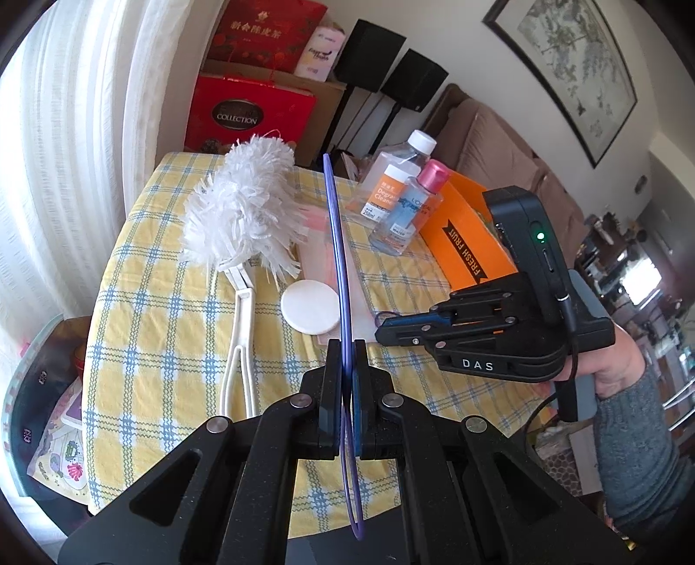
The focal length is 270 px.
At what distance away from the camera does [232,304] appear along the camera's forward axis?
0.639ft

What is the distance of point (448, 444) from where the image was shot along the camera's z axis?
64 millimetres

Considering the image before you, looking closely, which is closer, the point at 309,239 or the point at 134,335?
the point at 134,335

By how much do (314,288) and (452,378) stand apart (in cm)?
16.0

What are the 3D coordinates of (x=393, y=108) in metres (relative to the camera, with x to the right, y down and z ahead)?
(0.191, -0.678, 0.892)

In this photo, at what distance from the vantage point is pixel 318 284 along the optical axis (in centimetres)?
22.7

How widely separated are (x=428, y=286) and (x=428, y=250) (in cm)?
7.9

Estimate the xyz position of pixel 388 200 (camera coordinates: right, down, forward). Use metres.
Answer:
(0.050, -0.094, 0.304)

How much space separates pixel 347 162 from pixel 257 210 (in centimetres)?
64.3

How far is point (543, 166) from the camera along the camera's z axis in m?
1.146

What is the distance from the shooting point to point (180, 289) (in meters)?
0.182

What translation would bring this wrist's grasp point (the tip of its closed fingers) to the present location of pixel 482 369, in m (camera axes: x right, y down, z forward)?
(0.080, 0.017, 0.005)

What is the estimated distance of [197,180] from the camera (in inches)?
10.40

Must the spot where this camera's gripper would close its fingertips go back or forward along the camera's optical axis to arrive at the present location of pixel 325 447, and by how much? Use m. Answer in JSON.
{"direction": "back", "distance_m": 0.064}

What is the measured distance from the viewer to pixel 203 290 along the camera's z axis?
7.49 inches

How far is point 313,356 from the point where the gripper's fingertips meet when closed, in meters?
0.072

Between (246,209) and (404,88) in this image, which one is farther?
(404,88)

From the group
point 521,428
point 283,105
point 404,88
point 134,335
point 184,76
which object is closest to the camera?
point 134,335

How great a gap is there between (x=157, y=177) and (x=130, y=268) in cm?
14.1

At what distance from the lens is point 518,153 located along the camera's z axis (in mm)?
993

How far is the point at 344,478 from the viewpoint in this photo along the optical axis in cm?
13.6

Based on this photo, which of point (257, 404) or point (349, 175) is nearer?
point (257, 404)

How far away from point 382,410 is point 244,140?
0.637 m

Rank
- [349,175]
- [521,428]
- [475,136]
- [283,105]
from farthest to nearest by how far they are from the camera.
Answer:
[475,136] > [349,175] > [283,105] > [521,428]

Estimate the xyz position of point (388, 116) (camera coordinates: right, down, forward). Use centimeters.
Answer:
(17.6, -65.7, 92.5)

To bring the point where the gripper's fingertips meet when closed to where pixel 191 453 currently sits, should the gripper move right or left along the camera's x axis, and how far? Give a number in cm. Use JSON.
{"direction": "left", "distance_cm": 4.1}

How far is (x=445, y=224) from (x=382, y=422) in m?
0.322
